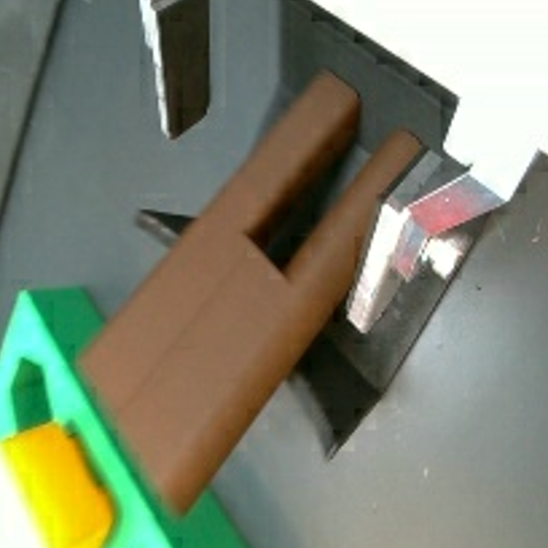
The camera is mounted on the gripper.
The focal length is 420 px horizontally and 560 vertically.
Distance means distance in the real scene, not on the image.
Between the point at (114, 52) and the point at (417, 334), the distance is 10 in.
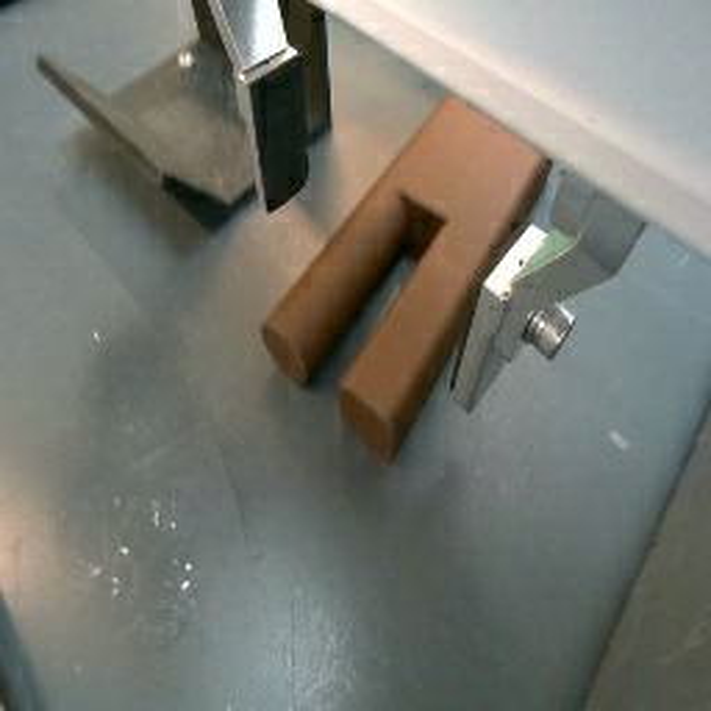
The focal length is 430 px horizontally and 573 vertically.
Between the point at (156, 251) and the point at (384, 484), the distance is 6 in.
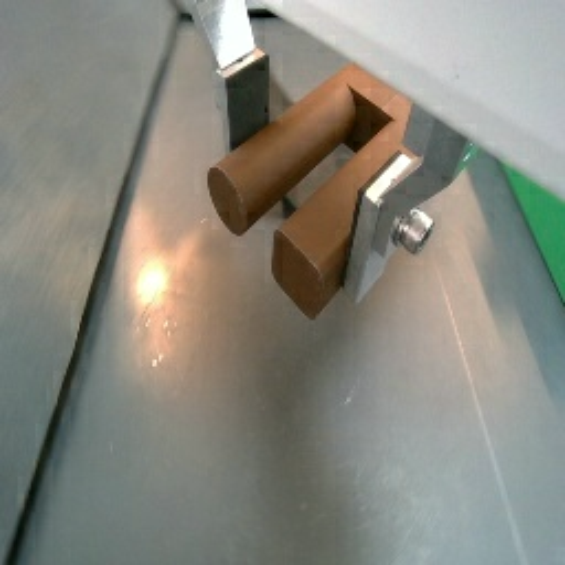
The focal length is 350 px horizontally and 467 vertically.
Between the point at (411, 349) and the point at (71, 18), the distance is 14 in.
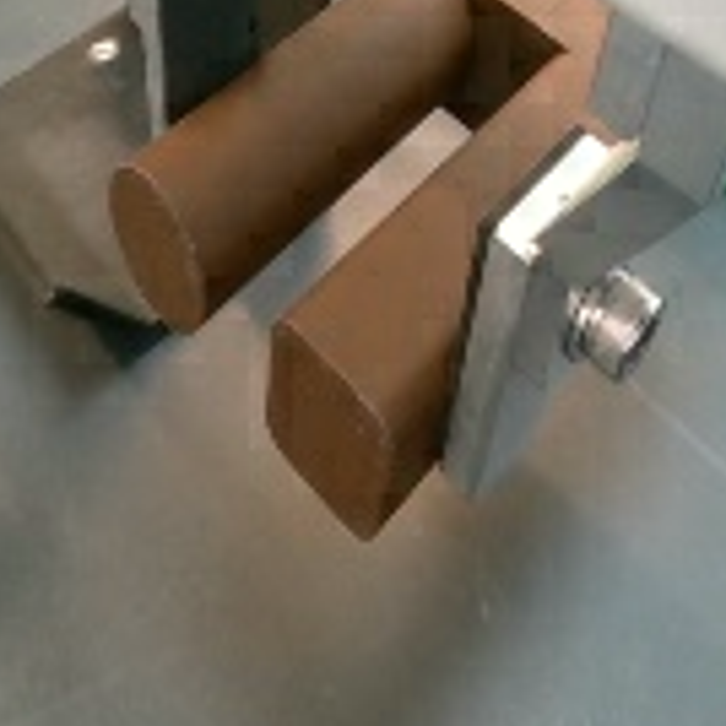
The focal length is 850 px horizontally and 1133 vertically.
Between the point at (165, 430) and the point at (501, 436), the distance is 6 in.
